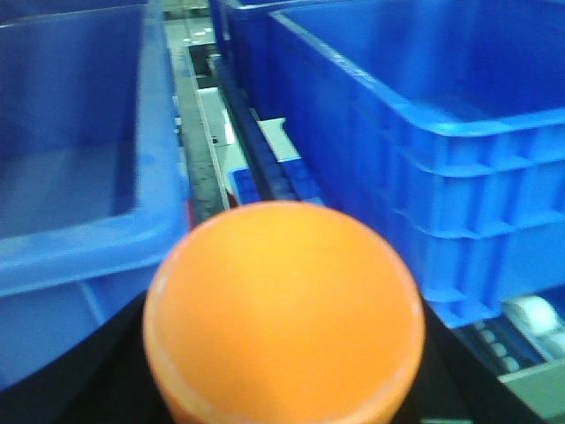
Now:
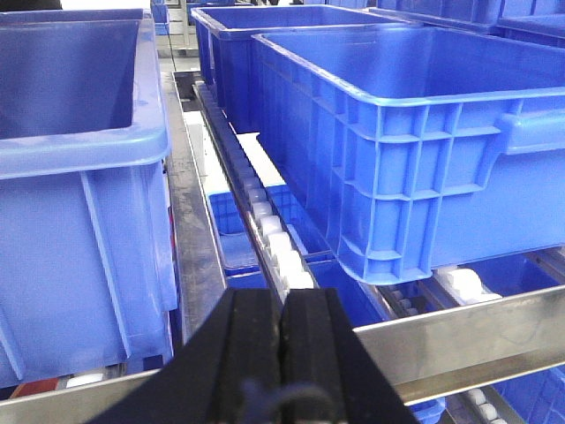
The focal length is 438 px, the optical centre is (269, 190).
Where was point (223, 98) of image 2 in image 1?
[242, 79]
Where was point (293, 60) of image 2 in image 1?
[322, 53]
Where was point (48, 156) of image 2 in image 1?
[35, 268]
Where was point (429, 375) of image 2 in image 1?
out of view
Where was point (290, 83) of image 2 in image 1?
[319, 76]
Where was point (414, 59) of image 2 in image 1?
[456, 24]
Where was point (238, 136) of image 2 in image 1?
[261, 123]
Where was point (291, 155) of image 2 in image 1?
[323, 155]
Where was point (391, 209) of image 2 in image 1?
[455, 247]
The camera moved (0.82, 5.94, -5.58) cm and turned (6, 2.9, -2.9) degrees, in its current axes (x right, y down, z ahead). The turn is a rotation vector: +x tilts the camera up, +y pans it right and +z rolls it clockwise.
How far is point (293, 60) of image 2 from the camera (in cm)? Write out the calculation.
Match in image 1: (322, 53)
Lens distortion: small
Without the rotation = (322, 53) rotated by (-6, -2.9, 2.9) degrees = (304, 105)
Parallax in y = 105 - 60 = 45 px
Pixels from centre = 105 - 190 = -85 px
Depth = (focal length * move down - pixels from centre * move ahead) / parallax = (438 * 5.94 - (-85) * (-5.58)) / 45 = (2601.72 - 474.3) / 45 = 2127.42 / 45 = 47.3 cm
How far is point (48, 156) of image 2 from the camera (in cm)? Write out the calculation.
Match in image 1: (35, 268)
Lens distortion: small
Without the rotation = (35, 268) rotated by (-6, -2.9, 2.9) degrees = (-5, 306)
Parallax in y = 306 - 156 = 150 px
Pixels from centre = 306 - 190 = 116 px
Depth = (focal length * move down - pixels from centre * move ahead) / parallax = (438 * 5.94 - 116 * (-5.58)) / 150 = (2601.72 - (-647.28)) / 150 = 3249 / 150 = 21.7 cm
